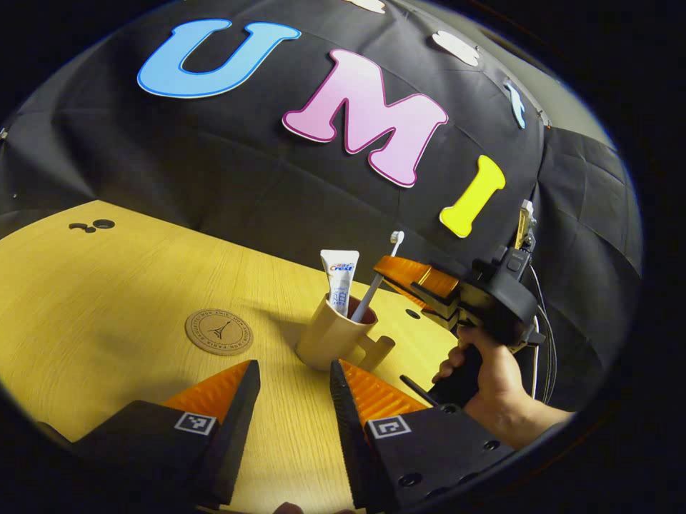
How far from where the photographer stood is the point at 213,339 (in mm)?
223

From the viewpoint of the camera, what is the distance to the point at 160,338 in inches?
6.95

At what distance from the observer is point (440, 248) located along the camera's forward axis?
70.1 centimetres

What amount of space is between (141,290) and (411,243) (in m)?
0.656

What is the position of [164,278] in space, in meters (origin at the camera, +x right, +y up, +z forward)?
(-0.271, -0.036, 0.272)

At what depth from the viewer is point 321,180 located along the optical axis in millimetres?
489

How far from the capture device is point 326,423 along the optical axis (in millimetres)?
181

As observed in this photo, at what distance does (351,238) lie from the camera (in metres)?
0.599

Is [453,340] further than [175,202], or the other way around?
[453,340]

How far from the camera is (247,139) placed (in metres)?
0.386

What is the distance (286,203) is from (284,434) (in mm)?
492

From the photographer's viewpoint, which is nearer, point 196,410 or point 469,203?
point 196,410

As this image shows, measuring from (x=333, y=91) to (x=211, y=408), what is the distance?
57.5 cm

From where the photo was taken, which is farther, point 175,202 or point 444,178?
point 444,178

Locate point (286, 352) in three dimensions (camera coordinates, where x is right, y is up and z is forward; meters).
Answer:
(-0.071, -0.143, 0.270)

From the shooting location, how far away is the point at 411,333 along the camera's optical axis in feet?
1.666

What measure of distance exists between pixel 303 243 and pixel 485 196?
0.616 m
